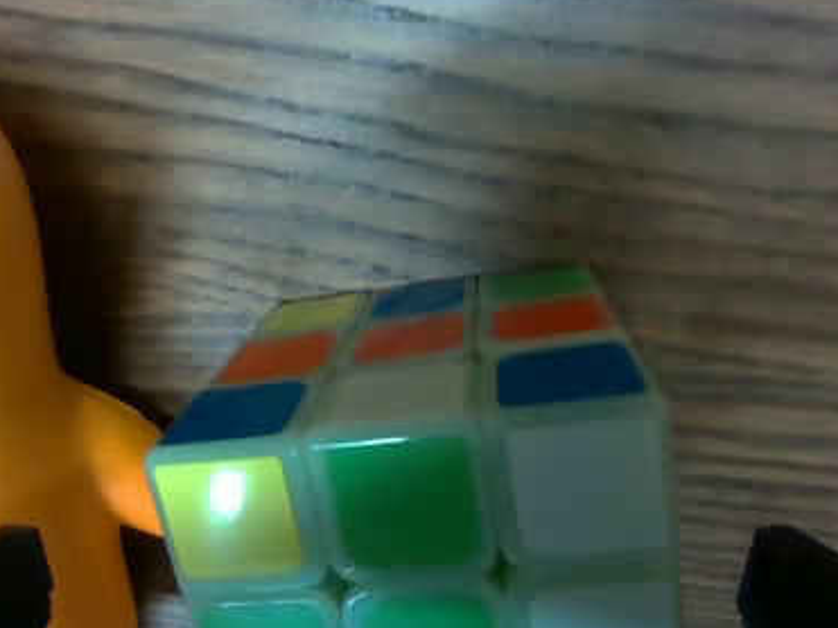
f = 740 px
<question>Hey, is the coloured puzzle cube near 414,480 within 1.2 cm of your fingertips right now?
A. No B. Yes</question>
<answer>A.</answer>
